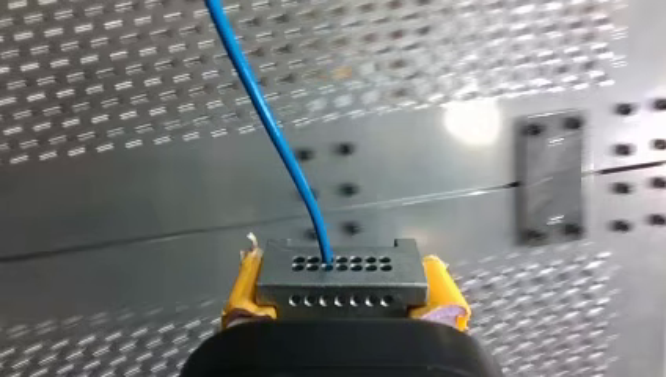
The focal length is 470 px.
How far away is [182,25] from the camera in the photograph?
0.33m

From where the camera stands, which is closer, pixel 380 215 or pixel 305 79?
pixel 305 79

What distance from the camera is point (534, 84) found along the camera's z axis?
349mm

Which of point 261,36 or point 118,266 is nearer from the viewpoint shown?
point 261,36

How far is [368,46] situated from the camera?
336 mm

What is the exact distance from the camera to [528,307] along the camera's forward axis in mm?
382

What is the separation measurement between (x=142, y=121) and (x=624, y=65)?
35.3cm

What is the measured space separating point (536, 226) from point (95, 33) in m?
0.35

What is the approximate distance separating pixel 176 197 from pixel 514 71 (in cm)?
26.3

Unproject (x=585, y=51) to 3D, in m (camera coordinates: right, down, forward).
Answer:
(0.182, -0.110, 0.346)

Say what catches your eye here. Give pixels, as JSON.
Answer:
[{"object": "blue cable", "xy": [267, 118]}]

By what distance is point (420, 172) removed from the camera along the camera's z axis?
1.165 ft

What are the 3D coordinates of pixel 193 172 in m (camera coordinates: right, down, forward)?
(-0.102, -0.022, 0.344)

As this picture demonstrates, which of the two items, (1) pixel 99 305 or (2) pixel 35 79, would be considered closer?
(2) pixel 35 79

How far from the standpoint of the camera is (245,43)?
1.080 feet

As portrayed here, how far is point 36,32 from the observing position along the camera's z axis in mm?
319

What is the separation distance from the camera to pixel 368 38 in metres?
0.34

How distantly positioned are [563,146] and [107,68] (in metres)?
0.33
